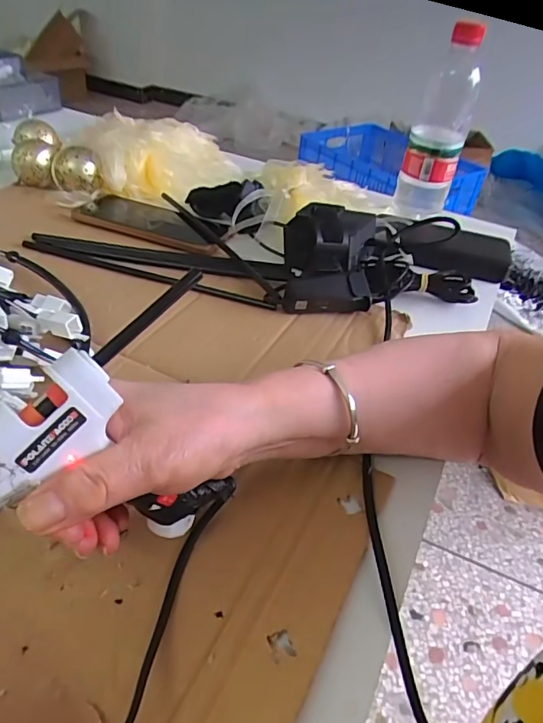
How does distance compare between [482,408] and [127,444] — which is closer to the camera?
[127,444]

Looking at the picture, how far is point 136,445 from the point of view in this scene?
8.31 inches

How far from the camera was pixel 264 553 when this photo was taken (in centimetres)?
28.0

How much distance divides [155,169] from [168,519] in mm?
509

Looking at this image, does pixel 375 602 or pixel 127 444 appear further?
pixel 375 602

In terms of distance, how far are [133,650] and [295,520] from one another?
110mm

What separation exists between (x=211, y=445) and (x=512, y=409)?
19.1cm

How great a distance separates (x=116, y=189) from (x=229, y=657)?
1.801 feet

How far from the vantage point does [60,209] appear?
579 mm

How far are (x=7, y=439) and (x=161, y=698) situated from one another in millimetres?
135

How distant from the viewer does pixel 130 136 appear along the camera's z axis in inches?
25.05

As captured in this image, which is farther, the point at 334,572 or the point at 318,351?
the point at 318,351

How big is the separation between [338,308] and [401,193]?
0.927 feet

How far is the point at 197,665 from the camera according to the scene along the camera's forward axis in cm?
23.4

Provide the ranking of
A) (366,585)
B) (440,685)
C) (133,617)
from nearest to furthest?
(133,617) < (366,585) < (440,685)

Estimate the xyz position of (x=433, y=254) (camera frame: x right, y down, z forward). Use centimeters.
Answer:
(17.5, -11.6, 54.3)

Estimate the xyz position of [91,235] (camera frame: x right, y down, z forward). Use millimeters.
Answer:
(-193, -136, 537)

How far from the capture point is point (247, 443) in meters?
0.247

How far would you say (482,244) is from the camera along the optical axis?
0.568 meters

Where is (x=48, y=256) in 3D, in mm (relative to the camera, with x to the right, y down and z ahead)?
(-223, -105, 500)

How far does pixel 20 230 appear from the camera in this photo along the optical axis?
0.530 m

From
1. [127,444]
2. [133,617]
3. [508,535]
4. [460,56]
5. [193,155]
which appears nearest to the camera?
[127,444]

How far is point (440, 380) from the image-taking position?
308 mm
